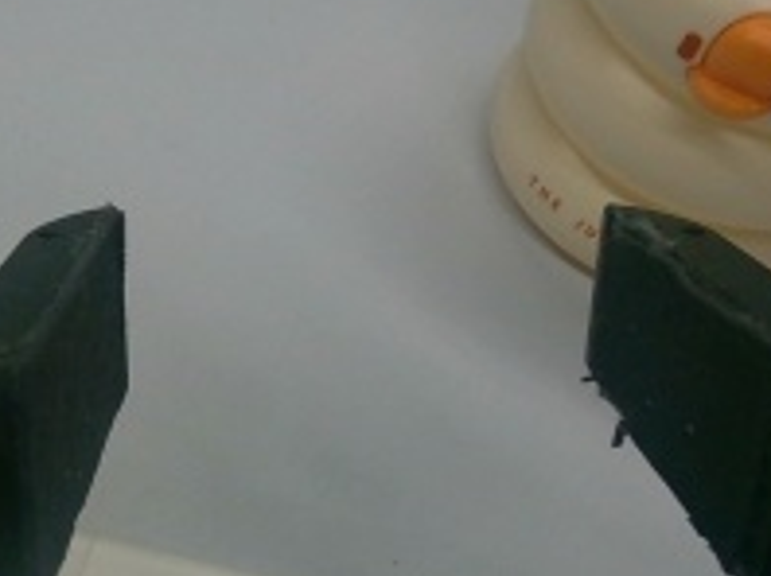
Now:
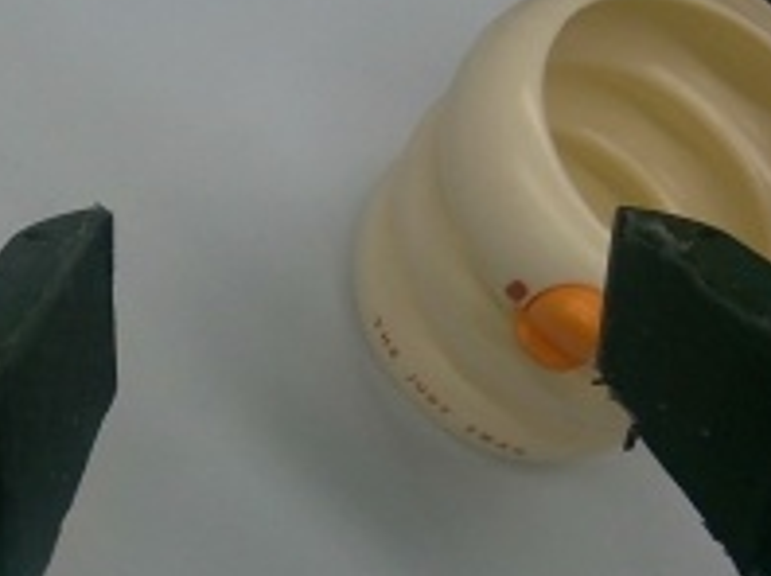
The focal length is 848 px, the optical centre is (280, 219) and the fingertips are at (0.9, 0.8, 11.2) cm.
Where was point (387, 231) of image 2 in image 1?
[524, 91]
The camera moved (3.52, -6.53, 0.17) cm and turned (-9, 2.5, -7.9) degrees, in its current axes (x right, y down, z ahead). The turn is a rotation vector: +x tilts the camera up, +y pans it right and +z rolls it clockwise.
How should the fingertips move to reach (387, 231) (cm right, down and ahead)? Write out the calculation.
In image 1: (524, 91)
Lens distortion: small
With the camera's turn undone = (524, 91) rotated by (9, -2.5, 7.9) degrees = (517, -13)
Parallax in y = -13 - 231 = -244 px
Pixels from centre = -13 - 219 = -232 px
Depth = (focal length * move down - pixels from centre * move ahead) / parallax = (848 * (-6.53) - (-232) * 0.17) / (-244) = (-5537.44 - (-39.44)) / (-244) = -5498 / (-244) = 22.5 cm
Right of the camera = (x - centre x) * depth / focal length = (387 - 280) * 22.5 / 848 = 2.8 cm
Down from the camera = (y - centre y) * depth / focal length = (231 - 219) * 22.5 / 848 = 0.3 cm
Offset = (right, down, depth) - fingertips = (2.8, 0.3, 22.5) - (0.9, 0.8, 11.2) = (1.9, -0.5, 11.3) cm
Between the fingers? no
